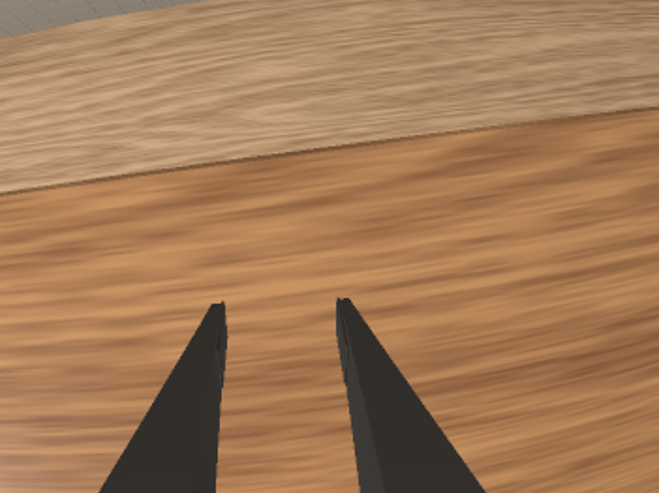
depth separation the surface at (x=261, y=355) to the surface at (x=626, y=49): 713 mm
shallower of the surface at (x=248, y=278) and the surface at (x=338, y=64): the surface at (x=248, y=278)
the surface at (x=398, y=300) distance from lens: 240 mm
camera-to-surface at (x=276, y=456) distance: 239 mm
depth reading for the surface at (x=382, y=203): 238 mm
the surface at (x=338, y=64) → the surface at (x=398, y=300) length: 735 mm
